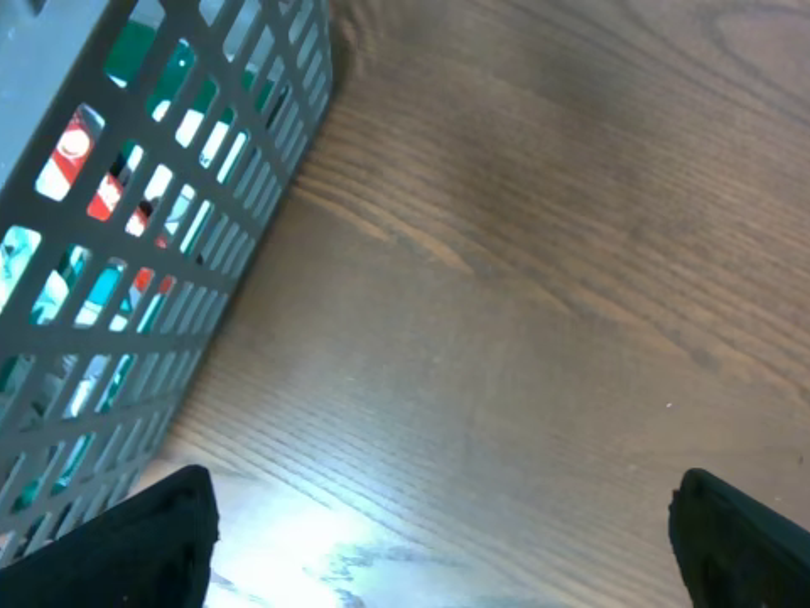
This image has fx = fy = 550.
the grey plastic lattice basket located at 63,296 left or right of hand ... Left
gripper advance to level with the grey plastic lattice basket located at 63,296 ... 8.6 centimetres
